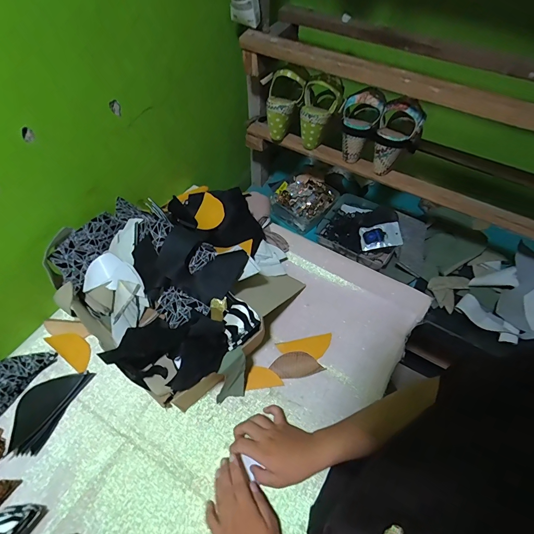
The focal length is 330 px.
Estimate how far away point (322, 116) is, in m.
0.674
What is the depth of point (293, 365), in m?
0.583
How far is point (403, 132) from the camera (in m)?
0.624
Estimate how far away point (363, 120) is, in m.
0.648
